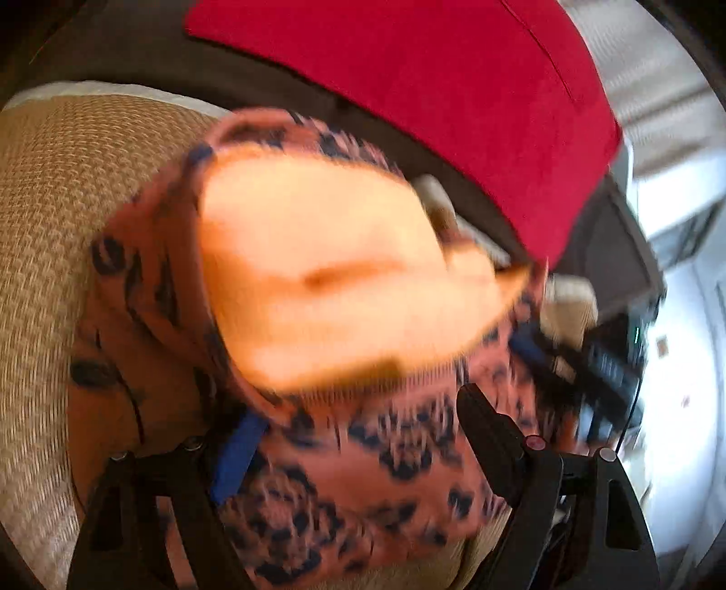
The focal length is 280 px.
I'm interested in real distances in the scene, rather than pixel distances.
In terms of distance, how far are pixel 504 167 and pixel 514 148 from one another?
40 millimetres

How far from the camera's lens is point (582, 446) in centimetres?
18.9

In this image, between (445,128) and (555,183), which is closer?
(445,128)

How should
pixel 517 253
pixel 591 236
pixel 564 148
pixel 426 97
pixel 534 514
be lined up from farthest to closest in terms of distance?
pixel 591 236
pixel 517 253
pixel 564 148
pixel 426 97
pixel 534 514

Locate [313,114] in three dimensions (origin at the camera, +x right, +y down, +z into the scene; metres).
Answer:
(-0.054, -0.218, 0.252)

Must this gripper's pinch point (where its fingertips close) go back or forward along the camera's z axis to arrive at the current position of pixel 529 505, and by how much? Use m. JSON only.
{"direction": "back", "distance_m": 0.087}

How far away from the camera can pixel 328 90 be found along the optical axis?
23.2 centimetres

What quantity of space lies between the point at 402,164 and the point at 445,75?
0.458 feet

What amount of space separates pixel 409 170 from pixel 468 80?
160mm

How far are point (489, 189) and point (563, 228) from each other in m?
0.316

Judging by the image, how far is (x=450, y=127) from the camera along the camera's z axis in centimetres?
29.6

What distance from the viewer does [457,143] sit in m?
0.316

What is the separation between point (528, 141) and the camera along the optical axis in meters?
0.336

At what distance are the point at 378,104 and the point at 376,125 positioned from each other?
28 mm

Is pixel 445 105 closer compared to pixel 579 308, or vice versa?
pixel 445 105

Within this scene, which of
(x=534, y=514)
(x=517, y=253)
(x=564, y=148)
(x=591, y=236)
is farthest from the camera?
(x=591, y=236)

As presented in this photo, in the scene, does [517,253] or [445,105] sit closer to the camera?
[445,105]

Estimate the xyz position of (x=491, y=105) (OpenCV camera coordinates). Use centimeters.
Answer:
(18.0, -28.6, 28.1)

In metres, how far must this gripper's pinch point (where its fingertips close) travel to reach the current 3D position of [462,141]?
0.350

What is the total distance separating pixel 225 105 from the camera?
209mm

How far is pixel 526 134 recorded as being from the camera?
1.068 ft

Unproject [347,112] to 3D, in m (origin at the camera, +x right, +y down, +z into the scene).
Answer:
(-0.017, -0.223, 0.260)

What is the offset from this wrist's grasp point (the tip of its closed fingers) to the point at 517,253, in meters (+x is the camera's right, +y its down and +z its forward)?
(0.328, -0.153, 0.387)

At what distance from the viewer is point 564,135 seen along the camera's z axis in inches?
13.51

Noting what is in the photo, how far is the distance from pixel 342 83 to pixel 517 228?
407 mm

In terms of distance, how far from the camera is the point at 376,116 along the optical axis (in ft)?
0.885

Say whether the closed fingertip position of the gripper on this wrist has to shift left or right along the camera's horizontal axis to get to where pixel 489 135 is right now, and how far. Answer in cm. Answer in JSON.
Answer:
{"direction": "right", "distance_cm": 18.2}
